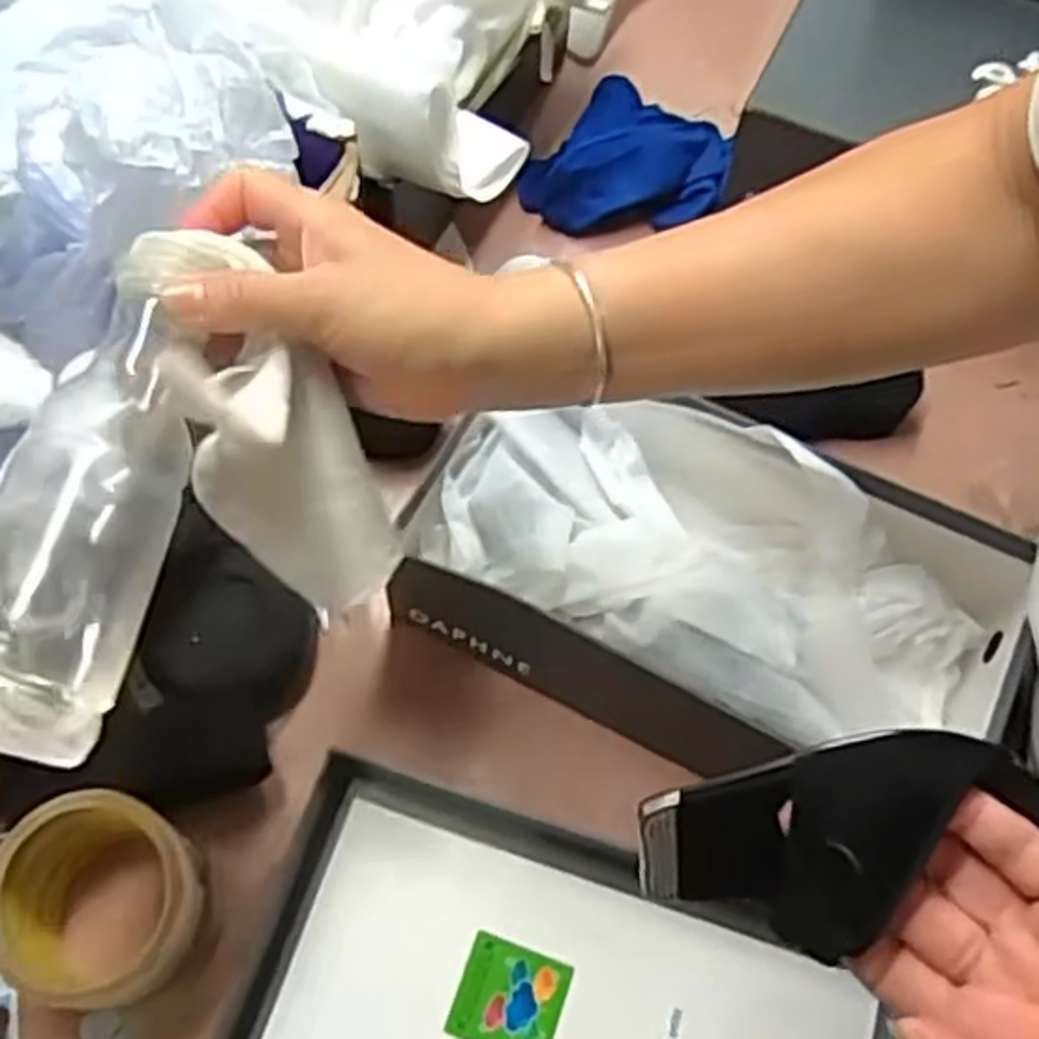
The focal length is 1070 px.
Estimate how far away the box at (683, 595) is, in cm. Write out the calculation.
Opposite edges: (452, 441), (1015, 696)
Actual size ~ 32.1 cm
Size in pixels = sqrt((1015 - 452)**2 + (696 - 441)**2) = 618 px
Depth = focal length * actual size / size in pixels = 1070 * 32.1 / 618 = 55.6 cm
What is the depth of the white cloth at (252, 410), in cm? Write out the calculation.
Opposite edges: (181, 229), (338, 617)
Actual size ~ 15.6 cm
Size in pixels = sqrt((338 - 181)**2 + (617 - 229)**2) = 419 px
Depth = focal length * actual size / size in pixels = 1070 * 15.6 / 419 = 39.8 cm
